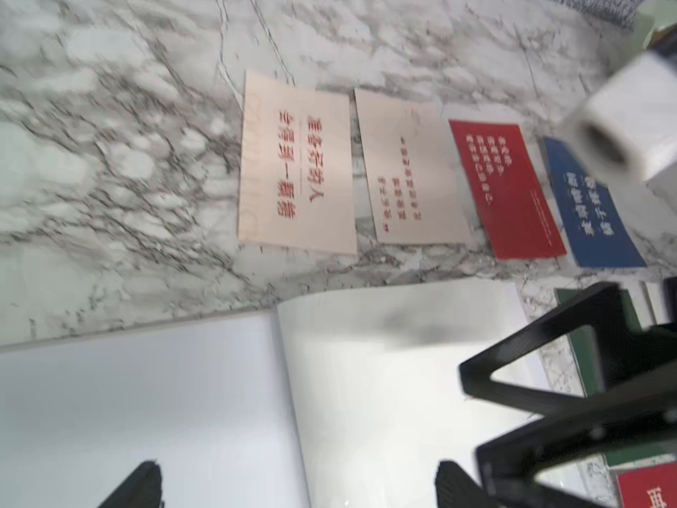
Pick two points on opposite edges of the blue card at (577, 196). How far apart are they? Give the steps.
Real span: about 14.1 cm
Edges: (547, 137), (614, 267)
Apparent span = sqrt((614 - 547)^2 + (267 - 137)^2) = 146 px
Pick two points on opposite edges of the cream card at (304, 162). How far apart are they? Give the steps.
Real span: about 9.1 cm
Edges: (241, 159), (352, 165)
Apparent span = sqrt((352 - 241)^2 + (165 - 159)^2) = 111 px
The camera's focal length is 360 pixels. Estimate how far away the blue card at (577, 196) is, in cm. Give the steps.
Depth = focal length * real span / apparent span = 360 * 14.1 / 146 = 34.8 cm
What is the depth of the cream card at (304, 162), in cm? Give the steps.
Depth = focal length * real span / apparent span = 360 * 9.1 / 111 = 29.5 cm
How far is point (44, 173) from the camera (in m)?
0.219
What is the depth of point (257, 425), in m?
0.204
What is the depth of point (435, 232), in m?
0.300
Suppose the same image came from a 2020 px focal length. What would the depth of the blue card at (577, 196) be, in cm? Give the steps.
Depth = focal length * real span / apparent span = 2020 * 14.1 / 146 = 195.1 cm
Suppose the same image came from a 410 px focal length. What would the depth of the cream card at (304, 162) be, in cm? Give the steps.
Depth = focal length * real span / apparent span = 410 * 9.1 / 111 = 33.6 cm
